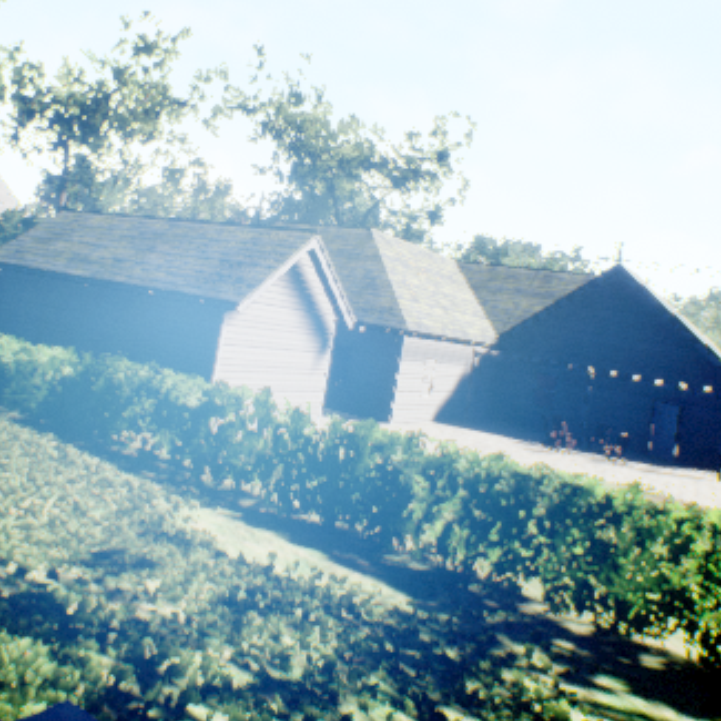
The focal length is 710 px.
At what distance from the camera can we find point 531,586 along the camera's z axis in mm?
11613

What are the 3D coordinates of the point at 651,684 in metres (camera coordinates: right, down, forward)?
(3.19, 3.52, 8.96)

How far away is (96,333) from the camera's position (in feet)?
65.3

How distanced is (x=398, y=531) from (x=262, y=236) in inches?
426

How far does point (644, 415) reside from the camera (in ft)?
105

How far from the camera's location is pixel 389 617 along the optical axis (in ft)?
29.3

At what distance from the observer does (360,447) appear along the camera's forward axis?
11.8m

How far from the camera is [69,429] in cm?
1545

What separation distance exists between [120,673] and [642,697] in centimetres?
597

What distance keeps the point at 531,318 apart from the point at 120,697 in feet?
100

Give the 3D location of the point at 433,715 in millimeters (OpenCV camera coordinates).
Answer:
(542, 2802, 6331)

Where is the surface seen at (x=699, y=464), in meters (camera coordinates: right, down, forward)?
(13.40, 3.86, 30.87)

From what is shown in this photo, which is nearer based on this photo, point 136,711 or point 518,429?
point 136,711

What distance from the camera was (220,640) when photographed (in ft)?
21.1

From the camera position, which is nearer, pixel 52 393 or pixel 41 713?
pixel 41 713

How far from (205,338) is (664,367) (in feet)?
70.4

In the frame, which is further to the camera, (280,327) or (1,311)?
(1,311)

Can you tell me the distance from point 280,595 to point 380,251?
24487 millimetres

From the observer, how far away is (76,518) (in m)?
8.71

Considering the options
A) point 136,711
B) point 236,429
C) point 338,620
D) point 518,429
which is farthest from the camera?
point 518,429

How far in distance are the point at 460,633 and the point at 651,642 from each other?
3055mm

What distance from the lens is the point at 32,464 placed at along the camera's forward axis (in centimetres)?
1107

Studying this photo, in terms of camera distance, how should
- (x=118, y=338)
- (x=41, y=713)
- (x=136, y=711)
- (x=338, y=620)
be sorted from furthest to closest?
(x=118, y=338), (x=338, y=620), (x=136, y=711), (x=41, y=713)
